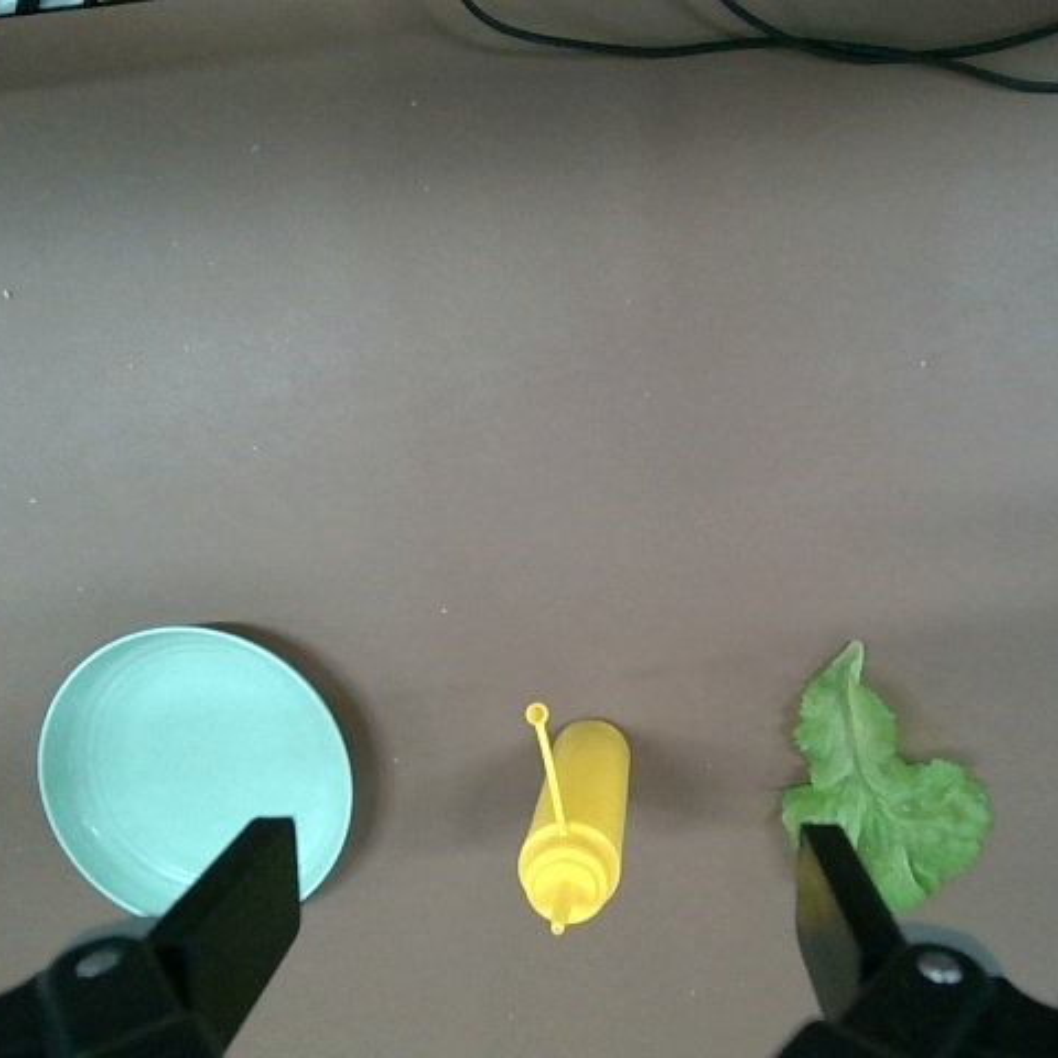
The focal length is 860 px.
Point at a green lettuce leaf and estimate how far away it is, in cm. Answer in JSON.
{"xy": [918, 821], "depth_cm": 51.4}
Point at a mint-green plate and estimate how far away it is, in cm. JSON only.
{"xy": [181, 732], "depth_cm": 53.7}
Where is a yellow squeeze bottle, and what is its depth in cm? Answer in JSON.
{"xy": [569, 860], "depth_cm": 38.4}
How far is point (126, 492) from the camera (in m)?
0.52
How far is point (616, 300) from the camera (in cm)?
48.9
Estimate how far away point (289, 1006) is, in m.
0.57
